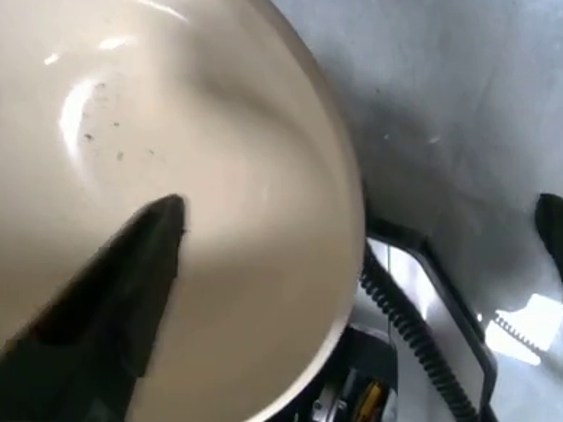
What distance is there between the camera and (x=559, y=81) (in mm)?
538

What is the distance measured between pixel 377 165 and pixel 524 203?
0.662ft

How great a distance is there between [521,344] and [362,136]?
37.6 centimetres

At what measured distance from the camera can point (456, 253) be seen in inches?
25.32

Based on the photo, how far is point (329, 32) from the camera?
62.6 cm

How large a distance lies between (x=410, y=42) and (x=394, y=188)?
0.636 ft

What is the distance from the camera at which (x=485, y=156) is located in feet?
1.948

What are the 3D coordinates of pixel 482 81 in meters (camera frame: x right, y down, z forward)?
(0.253, -0.163, 0.570)

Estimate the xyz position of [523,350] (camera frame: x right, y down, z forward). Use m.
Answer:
(0.349, 0.202, 0.645)

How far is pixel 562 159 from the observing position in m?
0.559

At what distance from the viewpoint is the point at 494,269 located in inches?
24.73

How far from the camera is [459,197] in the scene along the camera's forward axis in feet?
2.039

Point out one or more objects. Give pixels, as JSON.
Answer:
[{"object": "bowl", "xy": [41, 175]}]

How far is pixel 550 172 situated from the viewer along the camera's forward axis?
1.862 feet

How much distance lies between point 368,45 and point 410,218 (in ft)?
0.797
